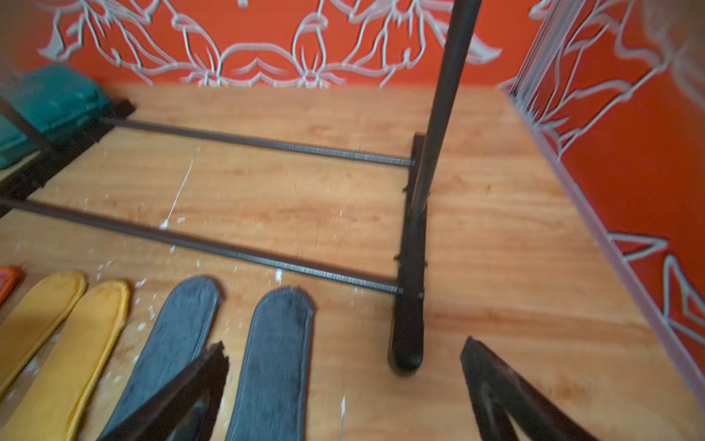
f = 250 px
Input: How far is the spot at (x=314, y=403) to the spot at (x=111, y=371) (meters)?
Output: approx 0.205m
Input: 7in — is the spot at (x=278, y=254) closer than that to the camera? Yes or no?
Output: no
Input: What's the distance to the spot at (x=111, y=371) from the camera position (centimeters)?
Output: It's roughly 24.4cm from the lens.
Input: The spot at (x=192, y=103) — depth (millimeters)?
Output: Its depth is about 548mm.
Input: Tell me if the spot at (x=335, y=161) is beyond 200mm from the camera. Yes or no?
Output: yes
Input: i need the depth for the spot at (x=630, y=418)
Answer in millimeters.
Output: Looks like 208mm.
